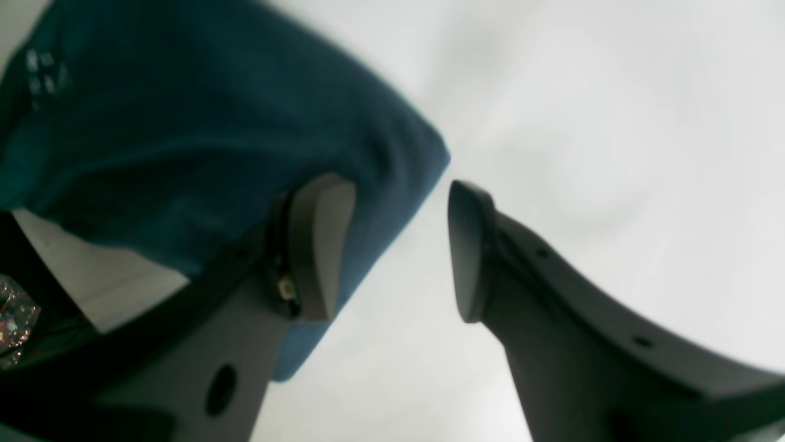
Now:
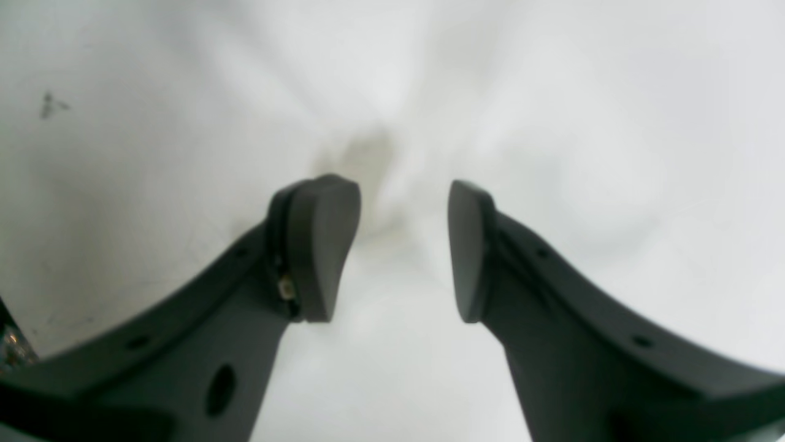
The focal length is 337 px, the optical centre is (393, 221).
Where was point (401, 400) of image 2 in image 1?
[387, 320]
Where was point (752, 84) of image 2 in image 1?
[707, 70]
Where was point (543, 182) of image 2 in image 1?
[521, 141]
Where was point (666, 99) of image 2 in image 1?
[633, 77]
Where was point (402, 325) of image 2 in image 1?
[392, 256]
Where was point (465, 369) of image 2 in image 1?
[444, 297]
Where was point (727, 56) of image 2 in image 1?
[688, 44]
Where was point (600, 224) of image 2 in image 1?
[567, 182]
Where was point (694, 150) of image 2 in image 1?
[653, 124]
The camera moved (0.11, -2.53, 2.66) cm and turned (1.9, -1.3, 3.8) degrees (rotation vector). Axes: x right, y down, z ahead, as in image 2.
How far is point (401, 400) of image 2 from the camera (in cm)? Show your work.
In image 1: (387, 320)
Lens distortion: small
Corrected for the turn = (387, 320) rotated by (-1.9, 1.3, -3.8) degrees = (402, 332)
Disparity in y = 332 - 400 = -68 px
Pixels from centre = 332 - 221 = 111 px
Depth = (focal length · move down - pixels from centre · move ahead) / disparity = (337 · (-2.53) - 111 · 2.66) / (-68) = (-852.61 - 295.26) / (-68) = -1147.87 / (-68) = 16.9 cm
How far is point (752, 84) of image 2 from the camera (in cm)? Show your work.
In image 1: (707, 70)
Lens distortion: too large to triangulate
Depth by eye ≈ 16.9 cm
